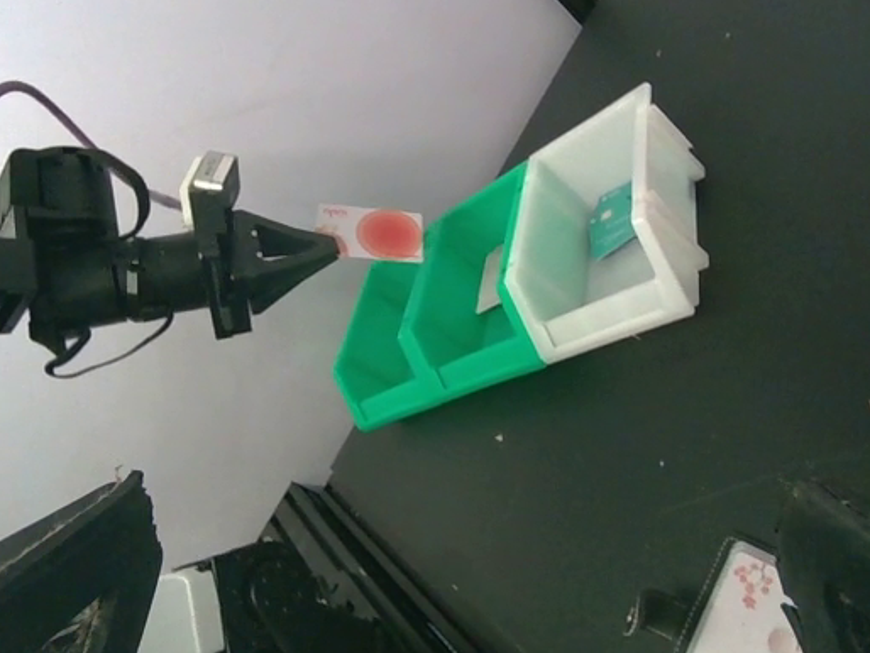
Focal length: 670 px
* **hand lateral shift for the patterned card at (743, 648) (centimeters):** 12.7 to the right
* **the patterned card at (743, 648) distance from lens (centimeters):** 29.4
